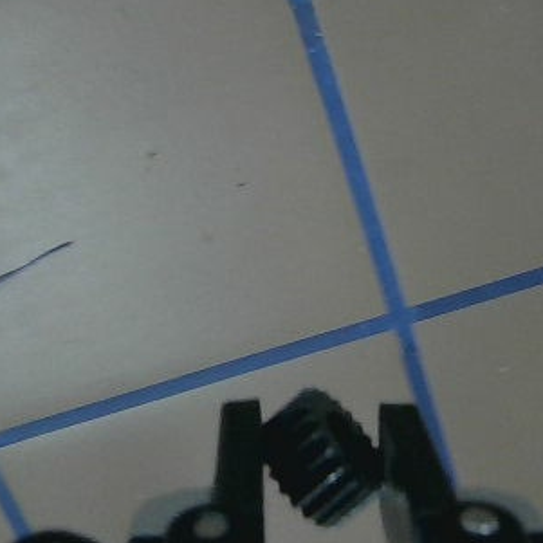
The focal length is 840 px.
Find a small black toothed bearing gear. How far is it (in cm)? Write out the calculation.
Location: (320, 455)
Edges: (280, 409), (358, 504)
Size in pixels = sqrt((358 - 280)^2 + (504 - 409)^2) = 123 px
Physical size: about 2.0 cm
Distance from the camera = focal length * physical size / size in pixels = 840 * 2.0 / 123 = 13.7 cm
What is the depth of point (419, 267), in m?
0.445
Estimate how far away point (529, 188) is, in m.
0.433
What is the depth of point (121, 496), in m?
0.484
